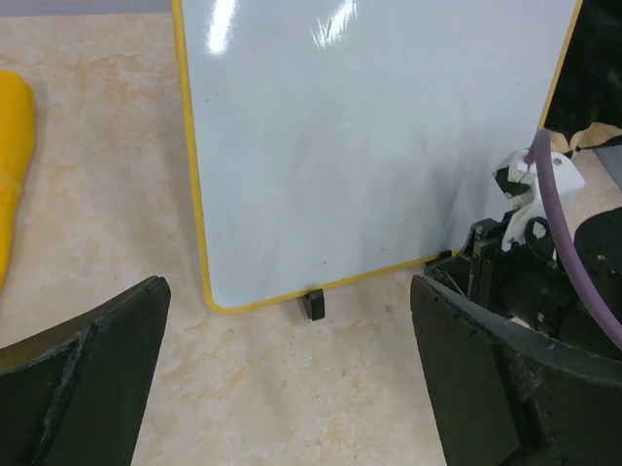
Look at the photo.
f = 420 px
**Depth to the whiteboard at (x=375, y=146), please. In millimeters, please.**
339

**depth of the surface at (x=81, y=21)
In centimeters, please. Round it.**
48

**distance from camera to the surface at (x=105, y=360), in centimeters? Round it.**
10

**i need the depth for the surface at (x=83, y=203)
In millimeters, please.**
390

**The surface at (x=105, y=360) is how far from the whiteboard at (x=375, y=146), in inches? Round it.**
11

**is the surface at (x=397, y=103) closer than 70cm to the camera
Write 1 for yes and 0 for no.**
1

